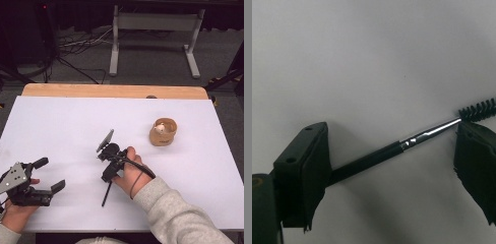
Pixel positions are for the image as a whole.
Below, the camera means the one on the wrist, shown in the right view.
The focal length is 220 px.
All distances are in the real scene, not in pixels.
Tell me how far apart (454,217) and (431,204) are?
0.013 metres

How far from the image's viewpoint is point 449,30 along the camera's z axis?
4.03 inches

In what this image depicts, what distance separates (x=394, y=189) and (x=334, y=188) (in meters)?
0.029

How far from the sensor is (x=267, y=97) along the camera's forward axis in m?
0.105

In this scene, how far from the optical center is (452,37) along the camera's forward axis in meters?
0.103

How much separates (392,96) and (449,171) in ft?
0.151

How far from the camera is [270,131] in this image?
106mm

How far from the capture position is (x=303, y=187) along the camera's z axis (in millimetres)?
64

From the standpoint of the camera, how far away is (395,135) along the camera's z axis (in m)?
0.106

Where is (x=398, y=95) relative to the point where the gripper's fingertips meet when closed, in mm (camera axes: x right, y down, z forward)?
(4, -19, -8)

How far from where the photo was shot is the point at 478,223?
11.0 centimetres

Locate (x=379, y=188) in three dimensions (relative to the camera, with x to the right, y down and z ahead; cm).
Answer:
(0.3, 3.3, 10.9)

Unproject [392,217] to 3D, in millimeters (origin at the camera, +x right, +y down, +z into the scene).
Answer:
(9, 47, 110)

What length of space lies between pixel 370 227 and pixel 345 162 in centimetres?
3.5

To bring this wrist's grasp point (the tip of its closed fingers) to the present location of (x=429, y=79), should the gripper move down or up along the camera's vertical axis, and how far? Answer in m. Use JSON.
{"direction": "up", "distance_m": 0.026}

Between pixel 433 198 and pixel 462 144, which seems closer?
pixel 462 144

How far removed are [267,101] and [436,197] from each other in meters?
0.094

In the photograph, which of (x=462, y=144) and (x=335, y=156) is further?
(x=335, y=156)

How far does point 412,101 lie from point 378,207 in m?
0.055

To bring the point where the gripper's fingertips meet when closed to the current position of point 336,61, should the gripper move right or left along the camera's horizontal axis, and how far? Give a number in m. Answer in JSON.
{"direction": "left", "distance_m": 0.026}

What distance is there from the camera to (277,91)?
4.13 inches

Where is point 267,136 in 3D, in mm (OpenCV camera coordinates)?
(-51, 7, 107)

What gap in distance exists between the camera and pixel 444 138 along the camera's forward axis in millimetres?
106

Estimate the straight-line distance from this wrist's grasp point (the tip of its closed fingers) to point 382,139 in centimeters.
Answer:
0.7
